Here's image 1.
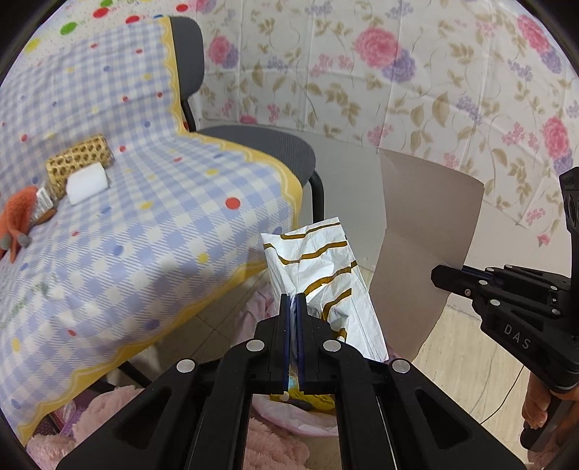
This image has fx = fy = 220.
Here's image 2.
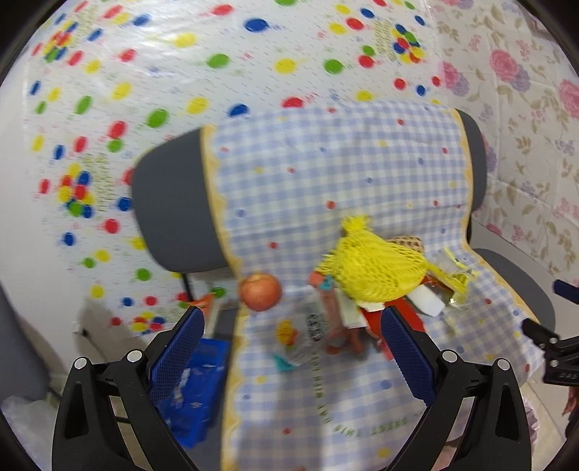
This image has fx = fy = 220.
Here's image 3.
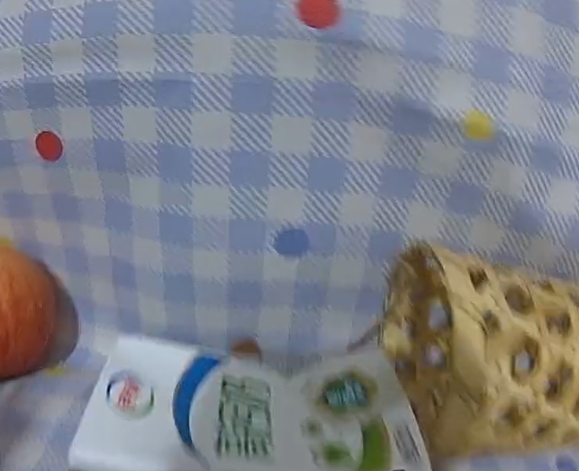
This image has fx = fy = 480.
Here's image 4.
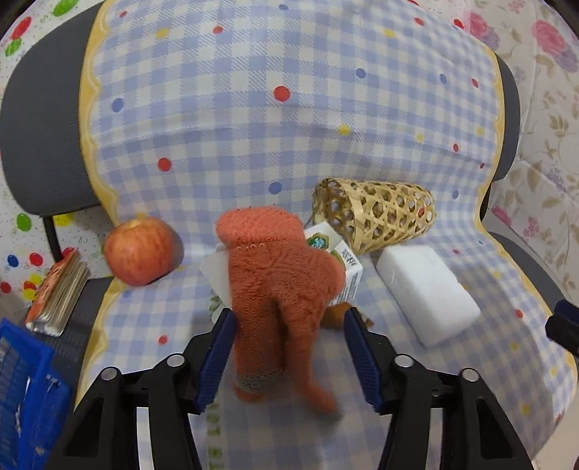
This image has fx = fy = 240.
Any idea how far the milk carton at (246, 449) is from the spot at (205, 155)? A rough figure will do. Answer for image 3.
The direct distance between the milk carton at (246, 449) and the spot at (205, 155) works out to 12 cm.

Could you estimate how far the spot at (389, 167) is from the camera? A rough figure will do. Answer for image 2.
The spot at (389, 167) has a depth from the camera of 38 cm.

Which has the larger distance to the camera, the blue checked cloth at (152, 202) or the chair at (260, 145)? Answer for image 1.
In terms of distance to the camera, between the blue checked cloth at (152, 202) and the chair at (260, 145) the larger belongs to the chair.

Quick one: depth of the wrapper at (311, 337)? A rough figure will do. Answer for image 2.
The camera's distance to the wrapper at (311, 337) comes out to 29 cm.

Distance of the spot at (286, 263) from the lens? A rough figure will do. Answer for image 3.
The camera is separated from the spot at (286, 263) by 21 cm.

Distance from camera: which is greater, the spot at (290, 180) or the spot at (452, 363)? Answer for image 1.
For the spot at (290, 180) versus the spot at (452, 363), the deeper object is the spot at (452, 363).

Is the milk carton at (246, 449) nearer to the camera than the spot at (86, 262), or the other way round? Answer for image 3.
Looking at the spot at (86, 262) and the milk carton at (246, 449), what sits nearer the lens is the milk carton at (246, 449).

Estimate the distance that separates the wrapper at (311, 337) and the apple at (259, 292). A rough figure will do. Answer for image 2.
As the crow flies, the wrapper at (311, 337) to the apple at (259, 292) is 15 cm.

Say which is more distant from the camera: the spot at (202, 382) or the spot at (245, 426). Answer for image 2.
Checking the spot at (202, 382) against the spot at (245, 426), the farther from the camera turns out to be the spot at (202, 382).

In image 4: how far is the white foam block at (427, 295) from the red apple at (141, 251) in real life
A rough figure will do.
The distance of the red apple at (141, 251) from the white foam block at (427, 295) is about 26 cm.

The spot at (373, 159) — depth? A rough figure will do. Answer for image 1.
The distance between the lens and the spot at (373, 159) is 52 cm.

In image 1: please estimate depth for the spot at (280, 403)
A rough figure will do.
The spot at (280, 403) is at a depth of 24 cm.

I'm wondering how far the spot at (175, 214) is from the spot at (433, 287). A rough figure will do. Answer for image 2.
The straight-line distance between the spot at (433, 287) and the spot at (175, 214) is 49 cm.

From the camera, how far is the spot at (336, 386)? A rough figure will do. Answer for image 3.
Seen from the camera, the spot at (336, 386) lies at a depth of 17 cm.

